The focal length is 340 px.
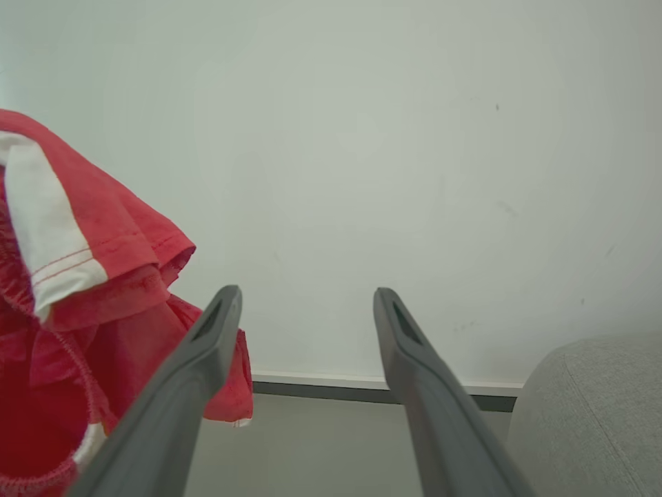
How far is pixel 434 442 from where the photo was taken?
6.2 cm

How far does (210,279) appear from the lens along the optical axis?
0.758 meters

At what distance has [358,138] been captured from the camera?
0.595 meters

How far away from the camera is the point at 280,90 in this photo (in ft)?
1.957

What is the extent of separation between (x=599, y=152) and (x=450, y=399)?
61.9 centimetres

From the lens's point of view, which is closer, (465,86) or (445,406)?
(445,406)

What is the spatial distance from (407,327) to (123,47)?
78.9 cm

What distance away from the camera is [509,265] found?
608 millimetres

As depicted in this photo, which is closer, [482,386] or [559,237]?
[559,237]

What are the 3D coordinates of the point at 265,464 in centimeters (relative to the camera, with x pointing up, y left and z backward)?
(-44.6, 13.6, -64.8)

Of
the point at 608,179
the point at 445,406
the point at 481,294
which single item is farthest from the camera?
the point at 481,294

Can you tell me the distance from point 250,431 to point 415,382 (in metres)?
0.796

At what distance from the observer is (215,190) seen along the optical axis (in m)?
0.684

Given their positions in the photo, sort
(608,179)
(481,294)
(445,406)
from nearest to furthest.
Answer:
1. (445,406)
2. (608,179)
3. (481,294)

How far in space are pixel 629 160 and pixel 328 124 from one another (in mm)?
467

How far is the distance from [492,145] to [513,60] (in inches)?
4.66

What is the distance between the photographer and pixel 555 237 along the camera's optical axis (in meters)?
0.577

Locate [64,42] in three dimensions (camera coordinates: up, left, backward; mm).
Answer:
(412, 529, -645)

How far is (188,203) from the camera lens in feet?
2.319

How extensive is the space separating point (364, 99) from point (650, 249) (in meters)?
0.525

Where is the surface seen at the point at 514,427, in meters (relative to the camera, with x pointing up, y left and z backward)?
(-0.233, -0.240, -0.426)

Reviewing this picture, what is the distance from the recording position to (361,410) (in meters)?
0.760

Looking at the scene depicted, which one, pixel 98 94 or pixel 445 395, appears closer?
pixel 445 395
